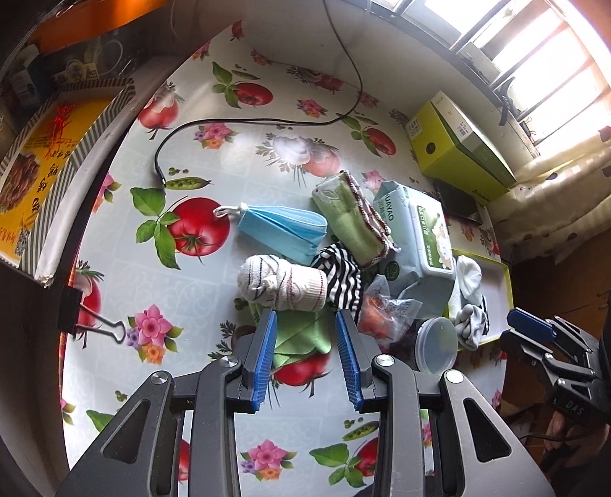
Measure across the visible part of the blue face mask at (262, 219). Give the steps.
True size ≈ 10.7 cm
Edge pixels: (227, 206), (320, 243)
Size in the image = √((320 − 227)² + (243 − 206)²) = 100 px
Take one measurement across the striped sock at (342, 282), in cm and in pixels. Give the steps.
True size ≈ 8.1 cm
Edge pixels: (326, 246), (358, 318)
Size in the image = √((358 − 326)² + (318 − 246)²) = 79 px
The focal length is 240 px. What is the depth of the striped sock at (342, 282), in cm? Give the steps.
Depth = focal length × true size / size in the image = 240 × 8.1 / 79 = 24.6 cm
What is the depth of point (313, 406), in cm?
21.1
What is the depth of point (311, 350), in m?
0.22
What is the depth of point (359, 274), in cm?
24.9
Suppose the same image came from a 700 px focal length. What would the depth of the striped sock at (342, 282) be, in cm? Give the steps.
Depth = focal length × true size / size in the image = 700 × 8.1 / 79 = 71.8 cm
